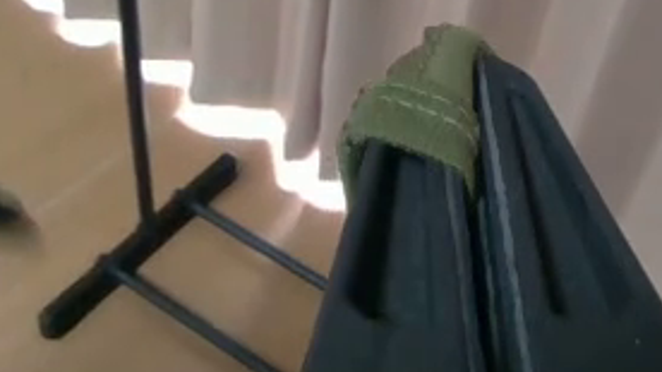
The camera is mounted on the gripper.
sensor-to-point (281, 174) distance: 4.0 feet
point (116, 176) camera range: 4.0 feet
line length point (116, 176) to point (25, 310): 0.8 feet
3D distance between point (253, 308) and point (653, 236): 1.8 feet
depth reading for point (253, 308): 3.5 feet
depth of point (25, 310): 3.5 feet
